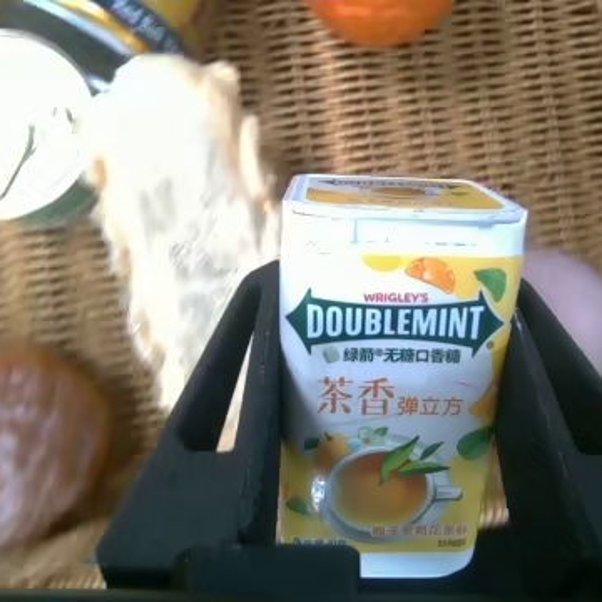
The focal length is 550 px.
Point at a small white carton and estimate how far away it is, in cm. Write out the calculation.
Pixel: (392, 350)
Opposite edges: (287, 373), (499, 382)
Span in the image = √((499 − 287)² + (382 − 373)²) = 212 px
Actual span ≈ 4.3 cm
Distance from the camera = focal length × actual span / span in the image = 550 × 4.3 / 212 = 11.2 cm
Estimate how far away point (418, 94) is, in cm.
24.3
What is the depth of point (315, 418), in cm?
11.2
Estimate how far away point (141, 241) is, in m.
0.172
